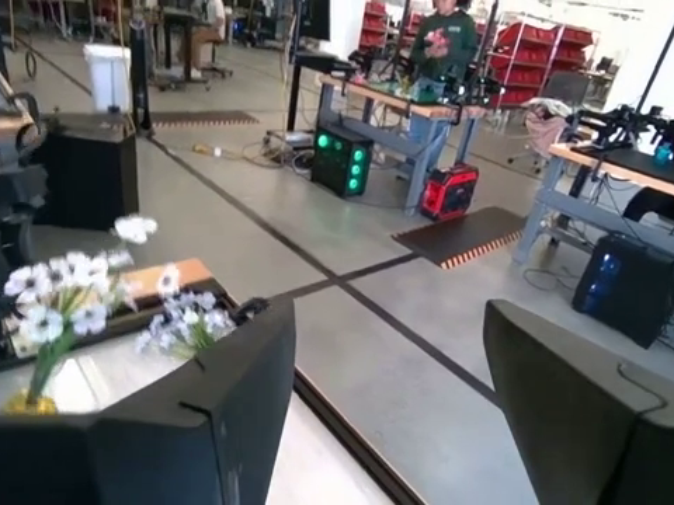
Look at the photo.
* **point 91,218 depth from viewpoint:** 2630 mm
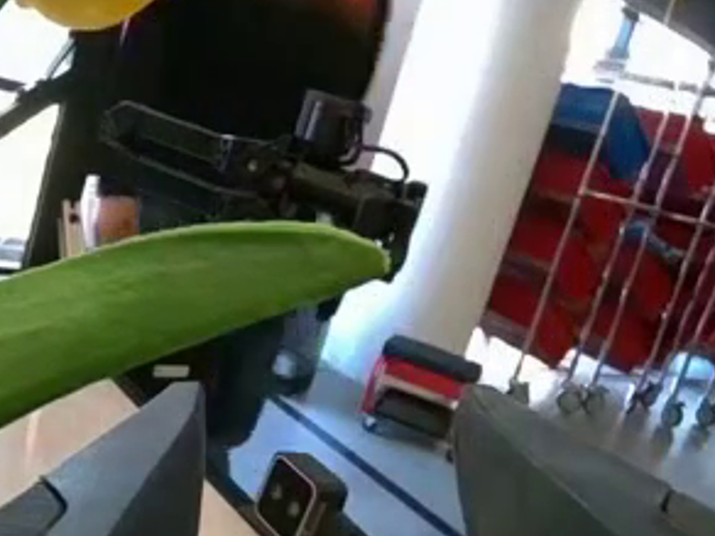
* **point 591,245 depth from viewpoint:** 3810 mm
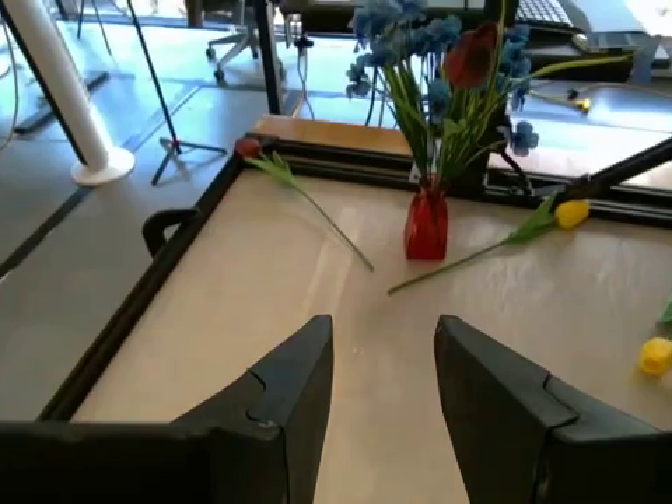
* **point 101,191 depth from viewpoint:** 2045 mm
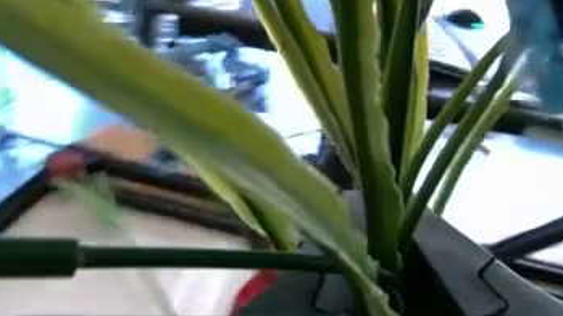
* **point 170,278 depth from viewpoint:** 580 mm
